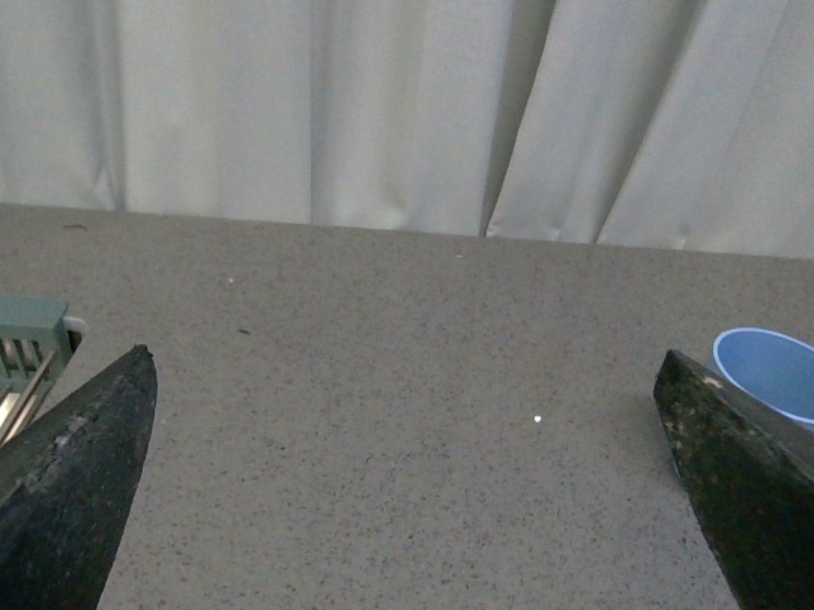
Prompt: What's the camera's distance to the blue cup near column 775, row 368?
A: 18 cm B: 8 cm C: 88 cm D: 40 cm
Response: D: 40 cm

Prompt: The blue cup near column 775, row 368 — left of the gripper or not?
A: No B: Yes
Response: A: No

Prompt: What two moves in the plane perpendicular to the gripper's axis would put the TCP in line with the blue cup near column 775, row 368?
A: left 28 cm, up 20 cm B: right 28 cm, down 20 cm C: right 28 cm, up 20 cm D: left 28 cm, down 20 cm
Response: B: right 28 cm, down 20 cm

